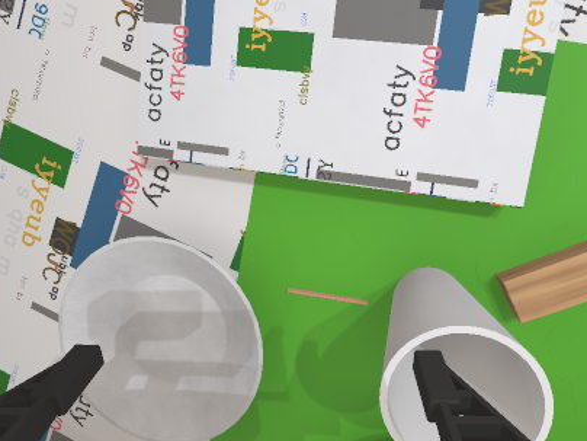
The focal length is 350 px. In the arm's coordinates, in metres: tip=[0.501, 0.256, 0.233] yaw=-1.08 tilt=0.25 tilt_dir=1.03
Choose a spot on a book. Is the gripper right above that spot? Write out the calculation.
Book: pixel (353, 54)
Where the gripper would land: (325, 235)
Gap right in the picture ≈ 0.018 m
Gap up in the picture ≈ 0.110 m
Picture right, in the arm's axes = (cos(yaw), sin(yaw)) = (cos(-1.08), sin(-1.08)) = (0.471, -0.882)
Picture up, in the arm's axes = (-sin(yaw), cos(yaw)) = (0.882, 0.471)
Move = gap right × picture right + gap up × picture up = 0.018 × (0.471, -0.882) + 0.110 × (0.882, 0.471) = (0.105, 0.036) m
Goal = tip + move = (0.501, 0.256) + (0.105, 0.036) = (0.606, 0.292) m
Length of the move = √(0.105² + 0.036²) = 0.111 m
Lined up (within 0.02 m)? 0.111 ≥ 0.02, so no
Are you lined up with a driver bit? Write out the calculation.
Driver bit: pixel (327, 296)
Where the gripper would land: (325, 235)
Gap right in the picture ≈ 0.002 m
Gap up in the picture ≈ -0.041 m
Picture right, in the arm's axes = (cos(yaw), sin(yaw)) = (cos(-1.08), sin(-1.08)) = (0.471, -0.882)
Picture up, in the arm's axes = (-sin(yaw), cos(yaw)) = (0.882, 0.471)
Move = gap right × picture right + gap up × picture up = 0.002 × (0.471, -0.882) + (-0.041) × (0.882, 0.471) = (-0.035, -0.021) m
Goal = tip + move = (0.501, 0.256) + (-0.035, -0.021) = (0.466, 0.235) m
Length of the move = √((-0.035)² + (-0.021)²) = 0.041 m
Lined up (within 0.02 m)? 0.041 ≥ 0.02, so no
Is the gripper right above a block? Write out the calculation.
Block: pixel (558, 281)
Where the gripper would land: (325, 235)
Gap right in the picture ≈ 0.139 m
Gap up in the picture ≈ -0.016 m
Picture right, in the arm's axes = (cos(yaw), sin(yaw)) = (cos(-1.08), sin(-1.08)) = (0.471, -0.882)
Picture up, in the arm's axes = (-sin(yaw), cos(yaw)) = (0.882, 0.471)
Move = gap right × picture right + gap up × picture up = 0.139 × (0.471, -0.882) + (-0.016) × (0.882, 0.471) = (0.051, -0.130) m
Goal = tip + move = (0.501, 0.256) + (0.051, -0.130) = (0.552, 0.126) m
Length of the move = √(0.051² + (-0.130)²) = 0.140 m
Lined up (within 0.02 m)? 0.140 ≥ 0.02, so no
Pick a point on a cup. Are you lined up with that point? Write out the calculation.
Cup: pixel (464, 354)
Where the gripper would land: (325, 235)
Gap right in the picture ≈ 0.084 m
Gap up in the picture ≈ -0.056 m
Picture right, in the arm's axes = (cos(yaw), sin(yaw)) = (cos(-1.08), sin(-1.08)) = (0.471, -0.882)
Picture up, in the arm's axes = (-sin(yaw), cos(yaw)) = (0.882, 0.471)
Move = gap right × picture right + gap up × picture up = 0.084 × (0.471, -0.882) + (-0.056) × (0.882, 0.471) = (-0.010, -0.100) m
Goal = tip + move = (0.501, 0.256) + (-0.010, -0.100) = (0.491, 0.156) m
Length of the move = √((-0.010)² + (-0.100)²) = 0.100 m
Lined up (within 0.02 m)? 0.100 ≥ 0.02, so no
